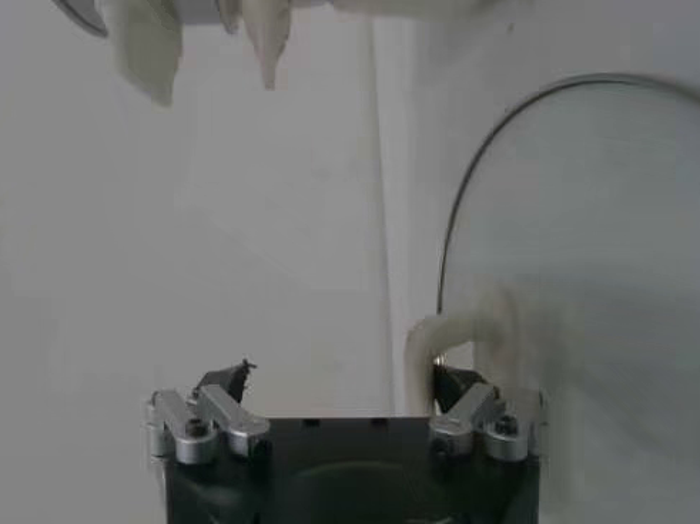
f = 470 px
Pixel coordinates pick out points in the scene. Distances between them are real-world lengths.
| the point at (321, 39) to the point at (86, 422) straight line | 48.0 cm |
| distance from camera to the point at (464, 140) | 31.2 cm |
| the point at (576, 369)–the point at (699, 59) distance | 12.4 cm |
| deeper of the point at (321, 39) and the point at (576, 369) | the point at (321, 39) |
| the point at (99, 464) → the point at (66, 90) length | 39.4 cm |
